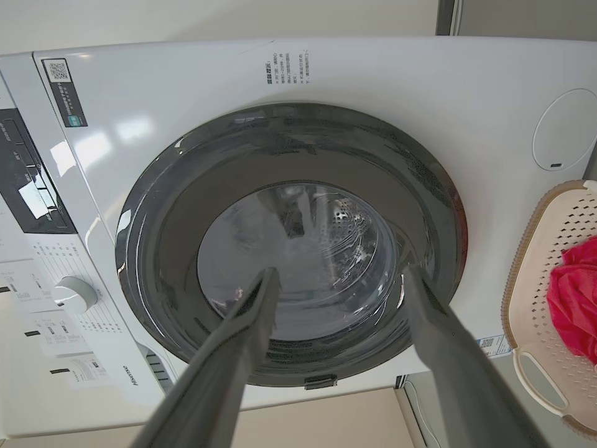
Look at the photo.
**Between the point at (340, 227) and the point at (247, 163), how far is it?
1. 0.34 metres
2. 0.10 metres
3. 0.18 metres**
3. 0.18 metres

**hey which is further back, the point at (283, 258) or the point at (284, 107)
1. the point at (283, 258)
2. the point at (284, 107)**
1. the point at (283, 258)

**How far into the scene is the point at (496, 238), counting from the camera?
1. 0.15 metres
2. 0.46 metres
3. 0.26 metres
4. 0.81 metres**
2. 0.46 metres

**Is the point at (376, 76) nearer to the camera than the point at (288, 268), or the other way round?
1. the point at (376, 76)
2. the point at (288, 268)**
1. the point at (376, 76)

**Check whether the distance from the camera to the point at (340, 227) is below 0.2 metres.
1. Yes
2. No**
2. No

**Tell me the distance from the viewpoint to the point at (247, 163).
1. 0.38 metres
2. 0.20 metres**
1. 0.38 metres

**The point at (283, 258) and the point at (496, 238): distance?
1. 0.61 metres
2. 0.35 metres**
2. 0.35 metres

